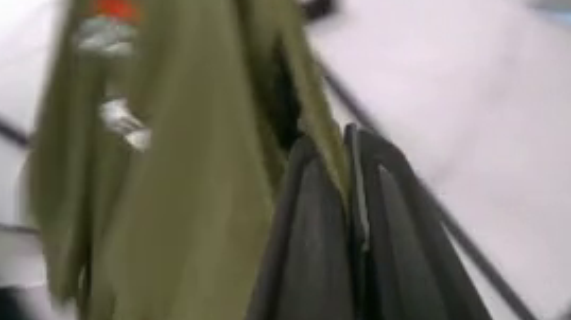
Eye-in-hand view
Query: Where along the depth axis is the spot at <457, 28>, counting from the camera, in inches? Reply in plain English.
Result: The spot at <457, 28> lies at roughly 53.8 inches from the camera.
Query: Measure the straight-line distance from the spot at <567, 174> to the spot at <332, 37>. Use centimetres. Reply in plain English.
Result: The estimated distance from the spot at <332, 37> to the spot at <567, 174> is 50.0 centimetres.
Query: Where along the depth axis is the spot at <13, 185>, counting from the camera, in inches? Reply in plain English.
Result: In camera coordinates, the spot at <13, 185> has a depth of 41.2 inches.
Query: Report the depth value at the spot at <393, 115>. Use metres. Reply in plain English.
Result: Relative to the camera, the spot at <393, 115> sits at a depth of 1.238 metres.
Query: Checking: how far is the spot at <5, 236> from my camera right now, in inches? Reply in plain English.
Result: The estimated depth of the spot at <5, 236> from the camera is 30.1 inches.
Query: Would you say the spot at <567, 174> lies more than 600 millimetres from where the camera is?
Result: yes
